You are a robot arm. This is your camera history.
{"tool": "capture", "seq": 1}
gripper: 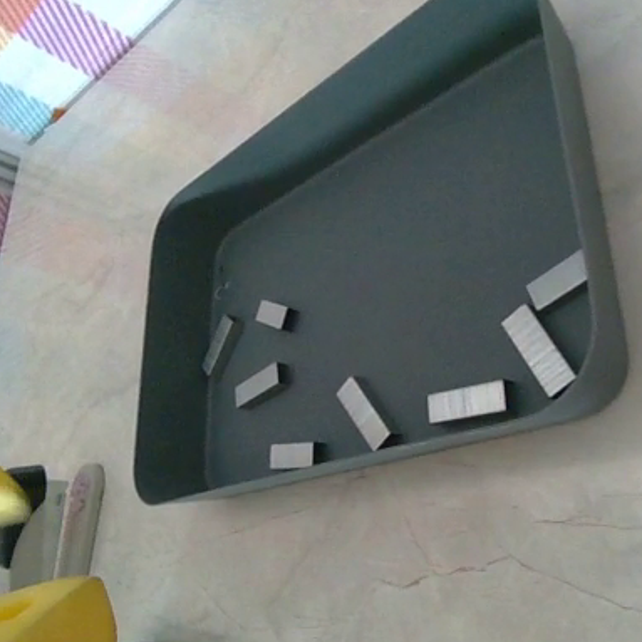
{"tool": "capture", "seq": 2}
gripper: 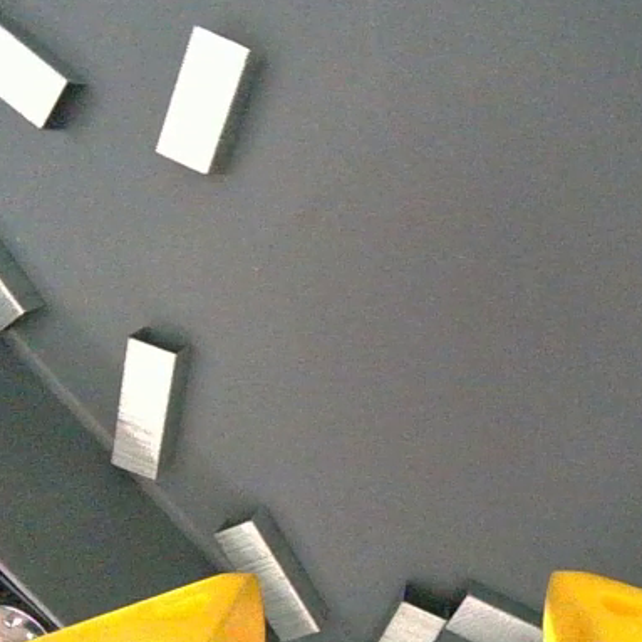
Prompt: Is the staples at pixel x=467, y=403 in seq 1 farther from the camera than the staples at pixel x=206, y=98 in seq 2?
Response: yes

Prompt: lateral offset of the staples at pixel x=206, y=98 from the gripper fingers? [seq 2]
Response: left 39 millimetres

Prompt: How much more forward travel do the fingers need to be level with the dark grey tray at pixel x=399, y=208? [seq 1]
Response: 246 millimetres

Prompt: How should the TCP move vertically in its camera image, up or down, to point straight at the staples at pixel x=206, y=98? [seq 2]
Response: up

